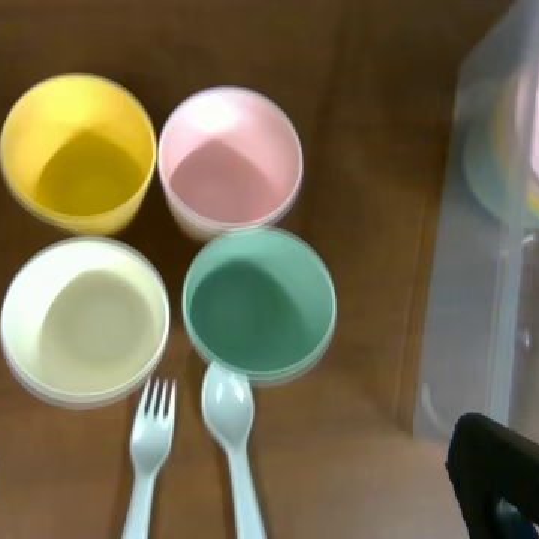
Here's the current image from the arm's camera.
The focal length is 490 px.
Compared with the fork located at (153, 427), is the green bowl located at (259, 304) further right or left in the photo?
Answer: right
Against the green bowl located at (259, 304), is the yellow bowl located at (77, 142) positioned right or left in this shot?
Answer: left
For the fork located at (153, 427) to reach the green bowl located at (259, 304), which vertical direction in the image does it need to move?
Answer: up
